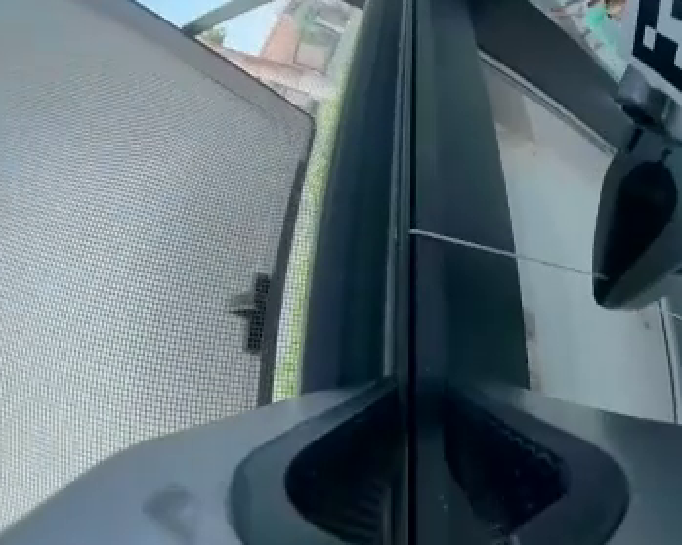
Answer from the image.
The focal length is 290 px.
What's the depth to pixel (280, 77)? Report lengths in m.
0.499 m
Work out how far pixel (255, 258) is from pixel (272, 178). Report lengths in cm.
15.0 cm
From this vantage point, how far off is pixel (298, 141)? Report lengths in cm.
55.6 cm
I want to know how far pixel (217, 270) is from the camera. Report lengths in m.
0.448 m
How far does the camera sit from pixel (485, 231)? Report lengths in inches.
5.9 in
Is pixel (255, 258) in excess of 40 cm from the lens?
yes
